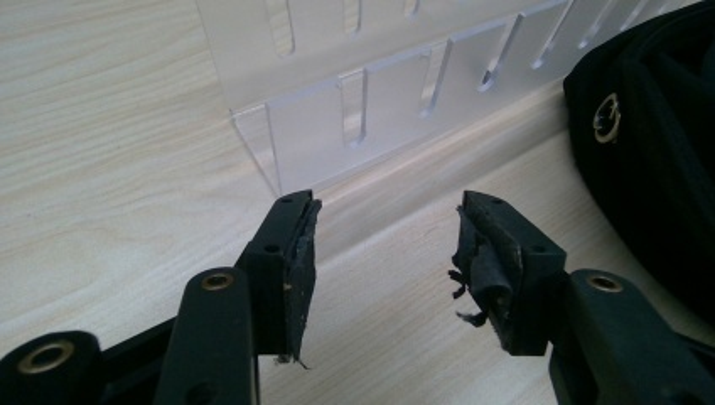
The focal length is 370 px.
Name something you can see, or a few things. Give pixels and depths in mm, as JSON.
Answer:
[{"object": "cap", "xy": [648, 152], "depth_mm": 157}, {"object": "rack", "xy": [380, 108], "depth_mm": 148}]

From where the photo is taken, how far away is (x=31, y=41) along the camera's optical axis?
213 mm

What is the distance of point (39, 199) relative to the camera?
6.47 inches

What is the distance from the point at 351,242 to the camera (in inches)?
6.54

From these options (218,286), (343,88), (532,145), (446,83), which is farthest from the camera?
(532,145)

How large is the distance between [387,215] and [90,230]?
132mm

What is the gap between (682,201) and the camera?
0.147 m

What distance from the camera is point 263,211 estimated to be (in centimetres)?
17.1

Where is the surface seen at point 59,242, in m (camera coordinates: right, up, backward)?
(-0.128, -0.017, -0.156)

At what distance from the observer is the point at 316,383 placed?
137 millimetres

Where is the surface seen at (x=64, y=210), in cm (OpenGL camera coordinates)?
(-13.1, -0.3, -16.3)

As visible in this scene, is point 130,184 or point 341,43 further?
point 341,43

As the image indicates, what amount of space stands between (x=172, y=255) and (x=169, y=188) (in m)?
0.035

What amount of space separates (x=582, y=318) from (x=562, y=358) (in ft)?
0.042

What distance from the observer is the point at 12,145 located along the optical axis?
177mm

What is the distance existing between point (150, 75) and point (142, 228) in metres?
0.099

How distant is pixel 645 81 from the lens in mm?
163

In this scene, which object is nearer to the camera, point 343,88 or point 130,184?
point 343,88
